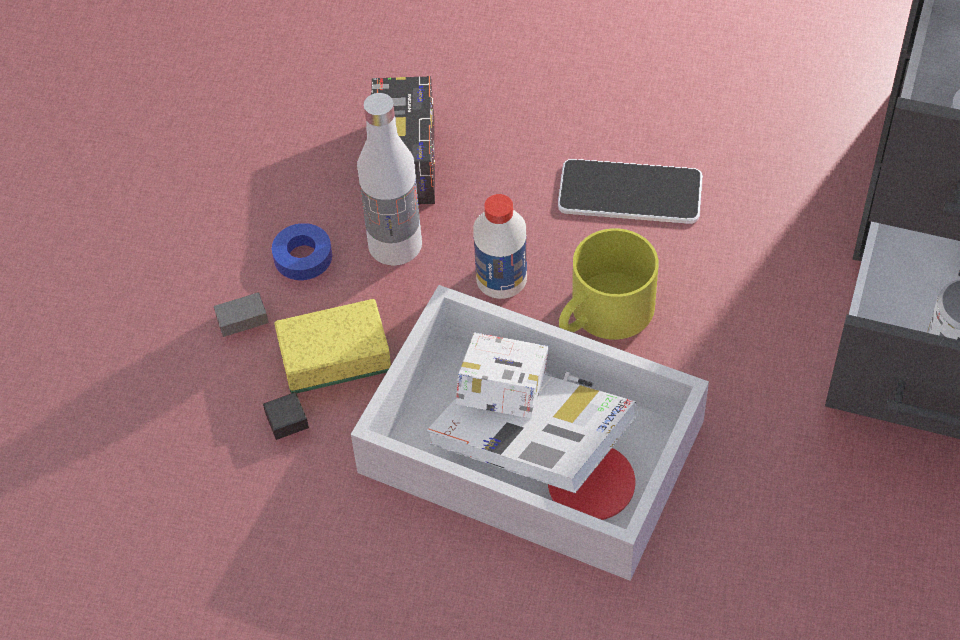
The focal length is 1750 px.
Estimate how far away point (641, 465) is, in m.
1.781
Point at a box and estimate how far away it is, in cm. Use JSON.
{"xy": [501, 375], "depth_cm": 174.4}
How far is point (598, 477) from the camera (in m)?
1.764
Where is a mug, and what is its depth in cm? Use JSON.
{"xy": [612, 274], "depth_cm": 192.0}
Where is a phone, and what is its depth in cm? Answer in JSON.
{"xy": [630, 191], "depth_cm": 198.1}
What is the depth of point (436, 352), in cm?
186.3
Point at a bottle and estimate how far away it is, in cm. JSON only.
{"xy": [388, 187], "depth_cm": 183.3}
